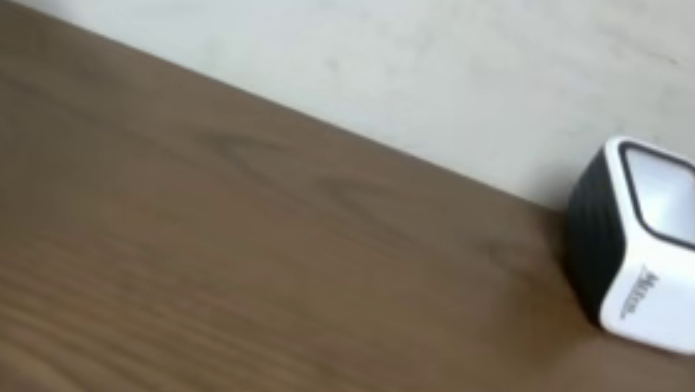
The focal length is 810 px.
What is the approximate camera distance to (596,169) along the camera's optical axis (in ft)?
1.87

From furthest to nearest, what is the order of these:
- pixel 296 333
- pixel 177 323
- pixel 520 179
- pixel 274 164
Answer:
pixel 520 179 → pixel 274 164 → pixel 296 333 → pixel 177 323

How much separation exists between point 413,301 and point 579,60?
0.806ft

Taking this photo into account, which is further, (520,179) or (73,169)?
(520,179)

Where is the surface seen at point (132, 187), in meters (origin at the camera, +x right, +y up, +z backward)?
(-0.122, 0.005, -0.446)

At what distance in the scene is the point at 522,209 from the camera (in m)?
0.63

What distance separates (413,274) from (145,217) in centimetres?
16.4

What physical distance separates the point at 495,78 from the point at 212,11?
0.21 m

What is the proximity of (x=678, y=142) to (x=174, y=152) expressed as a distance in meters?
0.38

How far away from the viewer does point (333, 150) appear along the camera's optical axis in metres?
0.59

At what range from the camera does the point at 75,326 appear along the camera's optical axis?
33.9 centimetres

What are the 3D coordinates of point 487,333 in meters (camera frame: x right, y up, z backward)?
(0.077, -0.078, -0.468)

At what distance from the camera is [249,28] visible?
595 mm

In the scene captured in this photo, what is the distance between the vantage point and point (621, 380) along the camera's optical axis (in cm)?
48.3

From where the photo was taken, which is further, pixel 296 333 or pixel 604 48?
pixel 604 48

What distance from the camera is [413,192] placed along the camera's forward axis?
58.2 cm

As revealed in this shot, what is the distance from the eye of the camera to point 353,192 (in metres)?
0.55

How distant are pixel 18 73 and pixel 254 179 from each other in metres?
0.17

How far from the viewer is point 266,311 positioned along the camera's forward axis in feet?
1.32

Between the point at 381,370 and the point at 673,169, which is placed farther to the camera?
the point at 673,169

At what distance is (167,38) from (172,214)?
210mm

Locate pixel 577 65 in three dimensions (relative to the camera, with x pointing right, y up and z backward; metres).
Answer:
(0.163, 0.094, -0.604)

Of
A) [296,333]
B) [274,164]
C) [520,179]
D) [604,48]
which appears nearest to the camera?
[296,333]
